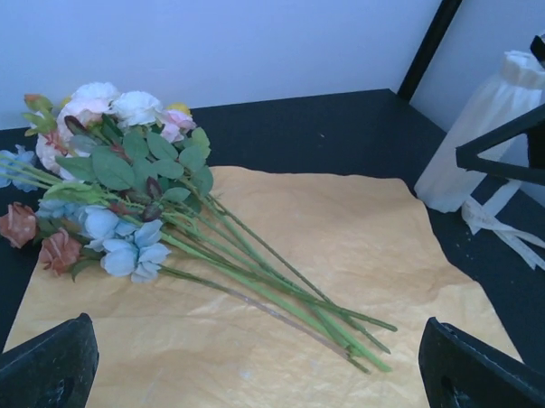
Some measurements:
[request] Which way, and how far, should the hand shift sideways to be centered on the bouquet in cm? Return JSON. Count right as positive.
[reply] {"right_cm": -15.4}
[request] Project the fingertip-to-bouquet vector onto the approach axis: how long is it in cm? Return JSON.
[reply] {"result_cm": 30.5}
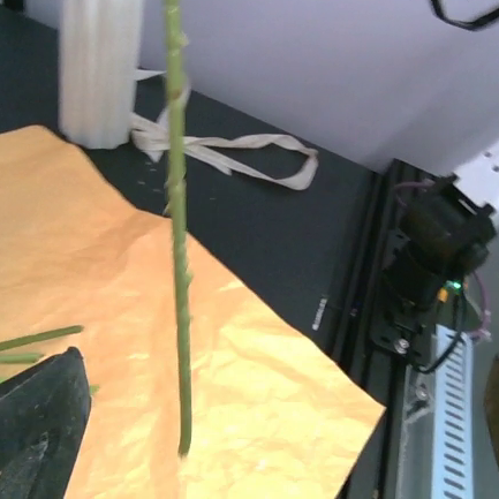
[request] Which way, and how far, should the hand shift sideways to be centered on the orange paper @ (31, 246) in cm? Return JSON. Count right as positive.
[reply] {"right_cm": -24.1}
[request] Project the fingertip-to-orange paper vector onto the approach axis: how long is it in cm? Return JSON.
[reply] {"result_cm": 29.6}
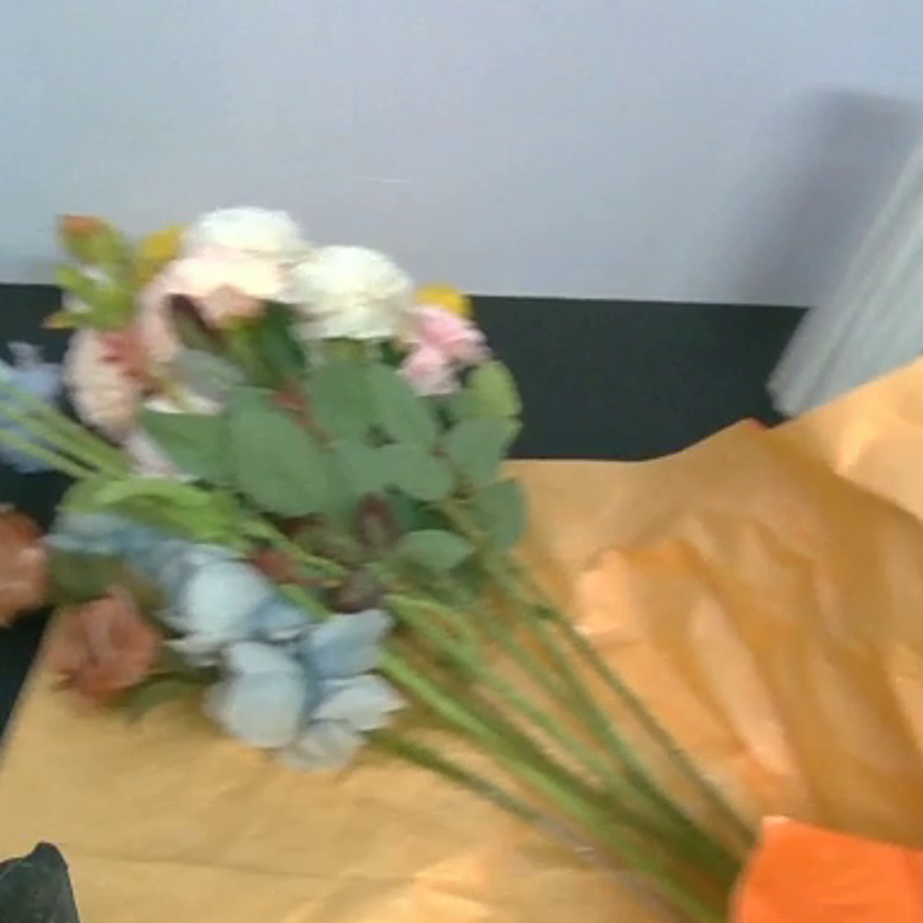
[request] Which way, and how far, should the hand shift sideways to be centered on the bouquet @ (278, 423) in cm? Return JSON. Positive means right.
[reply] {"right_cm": -9.9}
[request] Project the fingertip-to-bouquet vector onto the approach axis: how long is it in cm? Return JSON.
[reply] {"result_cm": 30.3}
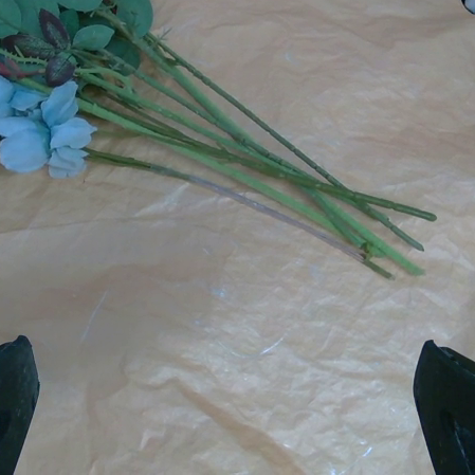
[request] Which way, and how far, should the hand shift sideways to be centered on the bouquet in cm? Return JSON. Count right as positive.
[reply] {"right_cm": -15.3}
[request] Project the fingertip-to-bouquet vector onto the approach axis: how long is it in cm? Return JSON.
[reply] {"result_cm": 25.1}
